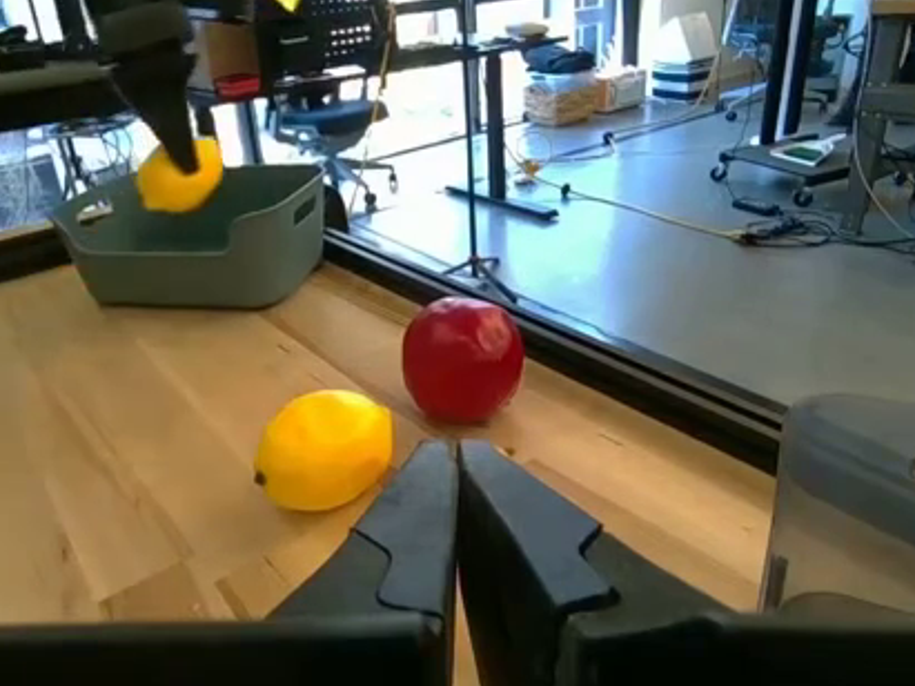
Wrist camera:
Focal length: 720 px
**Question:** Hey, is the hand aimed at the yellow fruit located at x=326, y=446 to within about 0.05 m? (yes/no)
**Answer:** no

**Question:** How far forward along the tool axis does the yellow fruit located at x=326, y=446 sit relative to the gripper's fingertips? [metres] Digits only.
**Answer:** 0.185

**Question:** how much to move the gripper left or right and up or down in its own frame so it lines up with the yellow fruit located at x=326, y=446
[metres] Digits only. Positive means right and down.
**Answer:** -0.042, 0.097

